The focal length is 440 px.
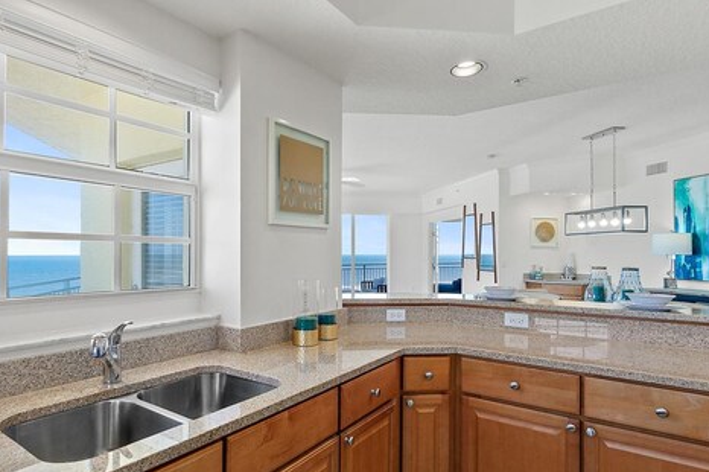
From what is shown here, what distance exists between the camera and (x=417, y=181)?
25.5 ft

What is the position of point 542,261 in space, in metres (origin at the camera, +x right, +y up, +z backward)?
(2.83, -0.41, -7.10)

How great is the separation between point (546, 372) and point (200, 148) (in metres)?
1.88

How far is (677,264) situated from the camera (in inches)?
208

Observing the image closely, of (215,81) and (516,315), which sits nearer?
(215,81)

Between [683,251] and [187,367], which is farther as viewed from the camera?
[683,251]

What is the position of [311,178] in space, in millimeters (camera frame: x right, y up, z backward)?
(-247, 304, -2383)

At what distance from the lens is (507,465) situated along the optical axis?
6.60ft

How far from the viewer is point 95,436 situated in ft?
4.21

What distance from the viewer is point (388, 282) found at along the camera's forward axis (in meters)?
9.72

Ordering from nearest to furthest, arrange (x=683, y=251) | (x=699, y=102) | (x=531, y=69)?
1. (x=531, y=69)
2. (x=699, y=102)
3. (x=683, y=251)

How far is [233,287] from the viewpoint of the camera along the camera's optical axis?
6.43ft

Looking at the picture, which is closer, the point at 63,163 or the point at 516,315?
the point at 63,163

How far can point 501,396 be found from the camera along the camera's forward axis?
203 centimetres

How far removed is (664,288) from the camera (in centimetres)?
544

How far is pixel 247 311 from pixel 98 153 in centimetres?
92

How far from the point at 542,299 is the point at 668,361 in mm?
956

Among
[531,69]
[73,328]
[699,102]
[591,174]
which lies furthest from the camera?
[591,174]

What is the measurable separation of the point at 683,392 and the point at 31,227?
2434mm

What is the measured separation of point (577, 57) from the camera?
2.39 metres

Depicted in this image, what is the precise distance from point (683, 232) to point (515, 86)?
3.68 meters

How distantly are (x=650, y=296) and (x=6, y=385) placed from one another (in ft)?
9.62

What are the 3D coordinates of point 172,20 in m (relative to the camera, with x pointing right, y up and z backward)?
(-0.79, 0.93, -1.87)
